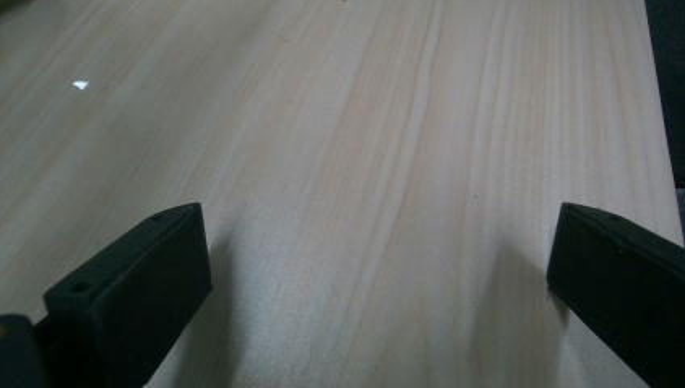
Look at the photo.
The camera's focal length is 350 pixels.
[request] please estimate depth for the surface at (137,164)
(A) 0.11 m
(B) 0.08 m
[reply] A
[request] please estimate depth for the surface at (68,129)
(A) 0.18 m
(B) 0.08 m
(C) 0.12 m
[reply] C
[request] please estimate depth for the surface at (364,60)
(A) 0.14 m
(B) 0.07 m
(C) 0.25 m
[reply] A
